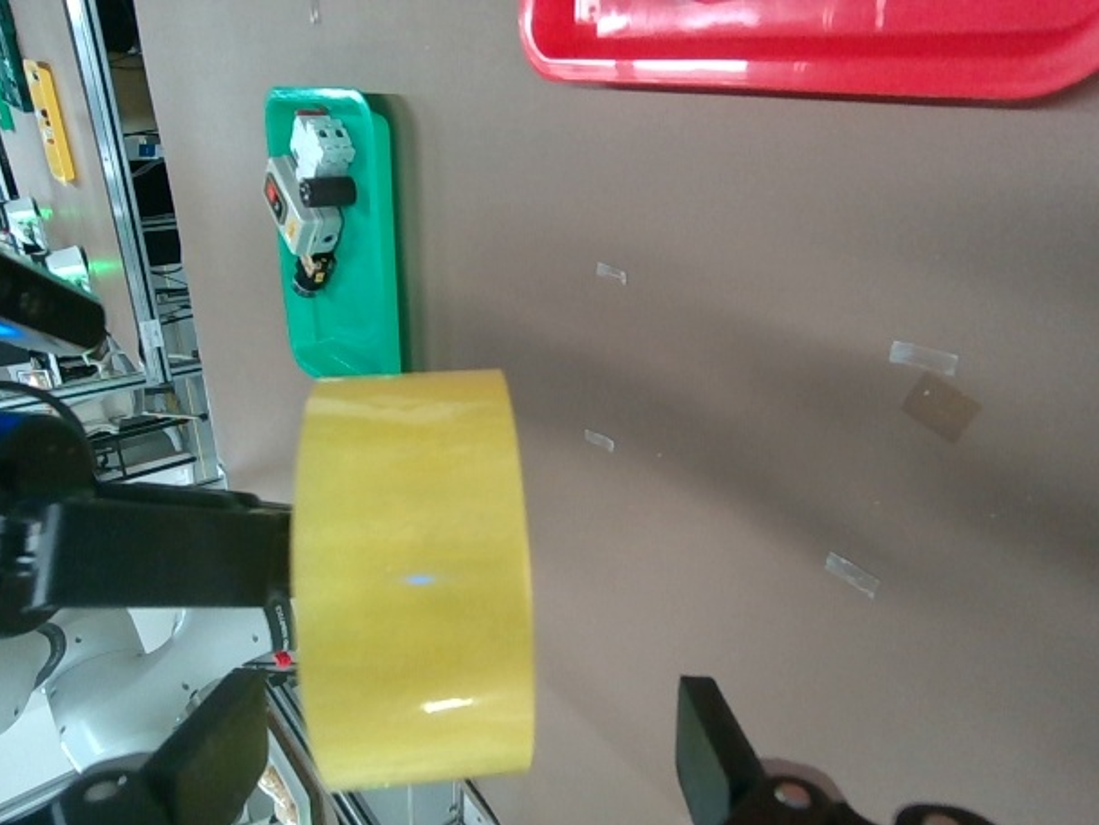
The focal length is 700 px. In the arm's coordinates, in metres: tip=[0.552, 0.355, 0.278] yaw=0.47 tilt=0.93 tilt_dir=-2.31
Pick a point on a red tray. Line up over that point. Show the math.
Red tray: at (928, 49)
Going straight down, the gripper lands at: (521, 667)
Gap right in the picture ≈ -0.042 m, after correcting for the viewing angle (in raw pixels, the point is right of the landing spot)
Gap up in the picture ≈ 0.152 m
Picture right, in the arm's axes = (cos(yaw), sin(yaw)) = (cos(0.47), sin(0.47)) = (0.892, 0.453)
Picture up, in the arm's axes = (-sin(yaw), cos(yaw)) = (-0.453, 0.892)
Move = gap right × picture right + gap up × picture up = -0.042 × (0.892, 0.453) + 0.152 × (-0.453, 0.892) = (-0.106, 0.117) m
Target = tip + move = (0.552, 0.355) + (-0.106, 0.117) = (0.446, 0.472) m
Length of the move = √((-0.106)² + 0.117²) = 0.158 m
Already lined up (within 0.02 m)? 0.158 ≥ 0.02, so no
